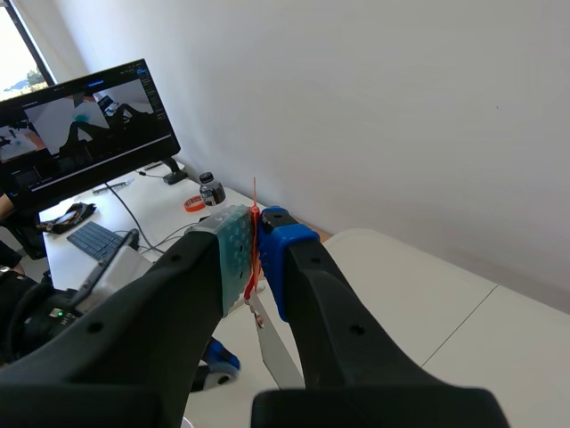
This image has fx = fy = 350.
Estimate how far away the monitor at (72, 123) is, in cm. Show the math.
True size ≈ 35.5 cm
Endpoints: (57, 85), (96, 184)
Size in pixels = √((96 − 57)² + (184 − 85)²) = 106 px
Depth = focal length × true size ÷ size in pixels = 350 × 35.5 ÷ 106 = 117.2 cm
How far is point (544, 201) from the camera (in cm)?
51.3
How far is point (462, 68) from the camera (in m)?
0.518
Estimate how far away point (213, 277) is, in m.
0.099
